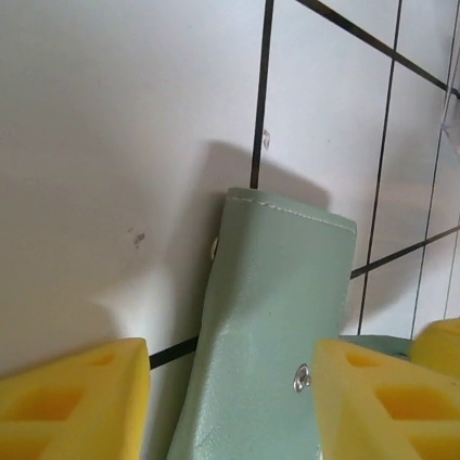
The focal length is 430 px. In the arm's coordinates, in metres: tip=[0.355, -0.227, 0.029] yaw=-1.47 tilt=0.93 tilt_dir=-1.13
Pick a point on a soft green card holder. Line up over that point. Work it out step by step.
Soft green card holder: at (277, 286)
Spot straight below the gripper: (206, 348)
Gap right in the picture ≈ 0.027 m
Gap up in the picture ≈ 0.006 m
Picture right, in the arm's axes = (cos(yaw), sin(yaw)) = (cos(-1.47), sin(-1.47)) = (0.101, -0.995)
Picture up, in the arm's axes = (-sin(yaw), cos(yaw)) = (0.995, 0.101)
Move = gap right × picture right + gap up × picture up = 0.027 × (0.101, -0.995) + 0.006 × (0.995, 0.101) = (0.009, -0.026) m
Target = tip + move = (0.355, -0.227) + (0.009, -0.026) = (0.364, -0.253) m
Length of the move = √(0.009² + (-0.026)²) = 0.028 m
Lined up before the move (within 0.02 m)? 0.028 ≥ 0.02, so no
